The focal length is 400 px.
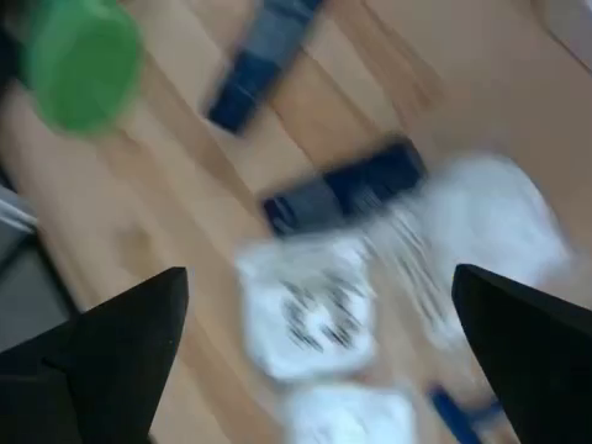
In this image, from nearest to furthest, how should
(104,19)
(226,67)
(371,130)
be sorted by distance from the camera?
(104,19) < (371,130) < (226,67)

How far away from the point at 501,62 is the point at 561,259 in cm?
10.6

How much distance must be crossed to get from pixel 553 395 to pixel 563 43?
19.5 centimetres

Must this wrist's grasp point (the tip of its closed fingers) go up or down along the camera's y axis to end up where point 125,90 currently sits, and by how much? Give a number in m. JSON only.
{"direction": "up", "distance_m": 0.056}

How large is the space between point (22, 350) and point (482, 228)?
18.2cm

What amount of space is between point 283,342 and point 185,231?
11.4 centimetres

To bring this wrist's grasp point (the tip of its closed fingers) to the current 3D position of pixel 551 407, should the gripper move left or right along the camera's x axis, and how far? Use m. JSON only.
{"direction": "right", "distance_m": 0.038}

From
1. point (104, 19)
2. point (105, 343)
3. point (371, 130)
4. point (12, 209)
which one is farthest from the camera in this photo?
point (12, 209)

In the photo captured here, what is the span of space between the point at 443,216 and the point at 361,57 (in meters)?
0.11

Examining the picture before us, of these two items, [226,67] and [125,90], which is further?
[226,67]

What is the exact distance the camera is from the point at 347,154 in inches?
9.65

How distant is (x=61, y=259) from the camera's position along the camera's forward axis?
35.1 cm

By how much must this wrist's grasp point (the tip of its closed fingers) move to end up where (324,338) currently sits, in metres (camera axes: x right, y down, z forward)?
(0.007, 0.047, 0.118)

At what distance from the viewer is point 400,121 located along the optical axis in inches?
9.16

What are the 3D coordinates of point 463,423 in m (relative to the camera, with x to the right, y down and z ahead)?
(0.088, 0.106, 0.211)

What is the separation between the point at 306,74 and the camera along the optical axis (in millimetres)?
256

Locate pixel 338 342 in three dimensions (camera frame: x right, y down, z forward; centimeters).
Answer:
(2.4, 6.7, 22.6)

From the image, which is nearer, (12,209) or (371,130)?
(371,130)

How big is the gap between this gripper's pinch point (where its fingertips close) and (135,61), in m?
0.08

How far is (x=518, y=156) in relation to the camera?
20.8 cm

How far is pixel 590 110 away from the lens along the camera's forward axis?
19.6cm

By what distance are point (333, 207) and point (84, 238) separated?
22.9cm

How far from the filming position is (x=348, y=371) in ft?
0.75

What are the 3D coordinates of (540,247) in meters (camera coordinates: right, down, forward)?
(0.109, 0.011, 0.179)

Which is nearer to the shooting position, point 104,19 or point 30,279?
point 104,19

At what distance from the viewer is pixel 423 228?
20.8cm

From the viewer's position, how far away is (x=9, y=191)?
35.6 cm
